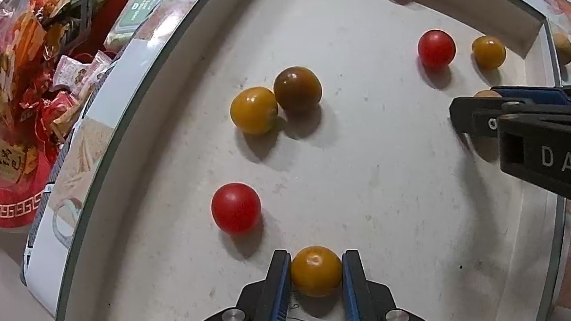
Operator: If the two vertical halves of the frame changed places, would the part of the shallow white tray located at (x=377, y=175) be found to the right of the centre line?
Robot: No
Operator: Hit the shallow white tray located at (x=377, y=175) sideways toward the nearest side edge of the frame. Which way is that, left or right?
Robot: Right
